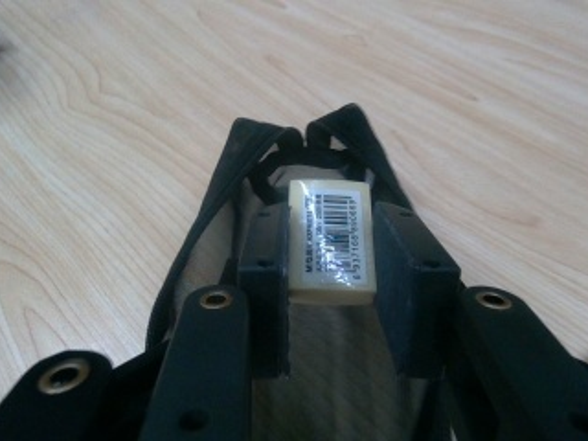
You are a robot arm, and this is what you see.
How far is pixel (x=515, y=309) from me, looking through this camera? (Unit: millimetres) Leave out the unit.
70
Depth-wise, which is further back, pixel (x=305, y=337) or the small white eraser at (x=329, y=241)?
pixel (x=305, y=337)
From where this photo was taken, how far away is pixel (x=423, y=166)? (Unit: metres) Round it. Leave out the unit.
0.24
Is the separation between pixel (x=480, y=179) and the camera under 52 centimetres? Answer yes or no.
yes
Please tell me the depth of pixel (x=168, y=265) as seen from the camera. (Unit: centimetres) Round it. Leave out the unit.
22
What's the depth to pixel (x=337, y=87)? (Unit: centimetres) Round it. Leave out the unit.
28
